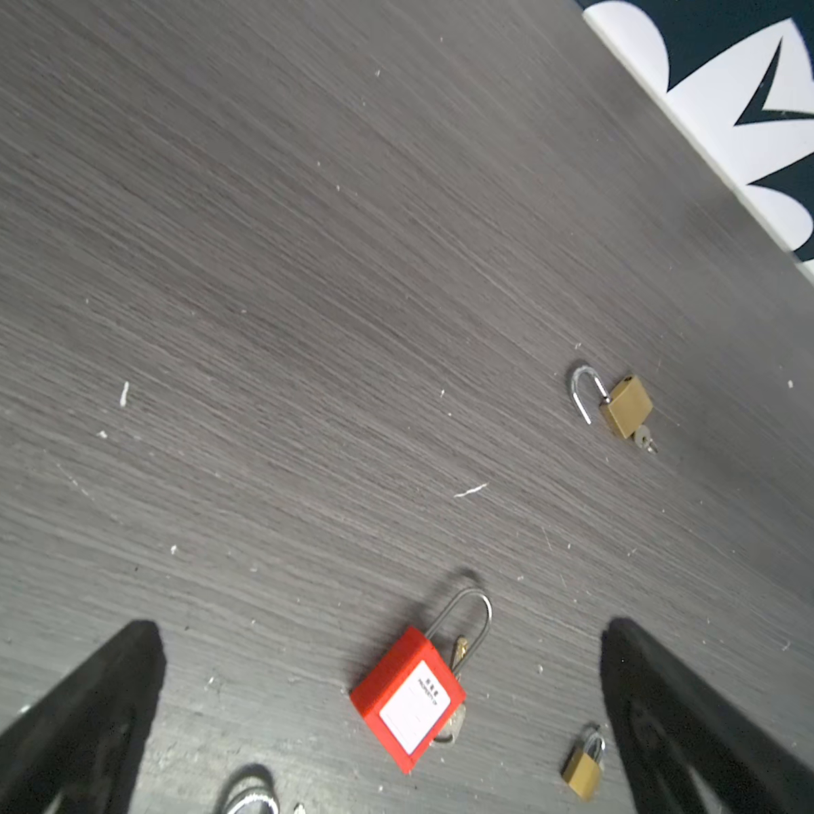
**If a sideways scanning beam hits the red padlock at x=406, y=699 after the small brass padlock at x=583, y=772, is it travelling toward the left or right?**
left

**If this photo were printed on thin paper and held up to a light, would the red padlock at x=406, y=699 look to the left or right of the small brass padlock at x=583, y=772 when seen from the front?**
left

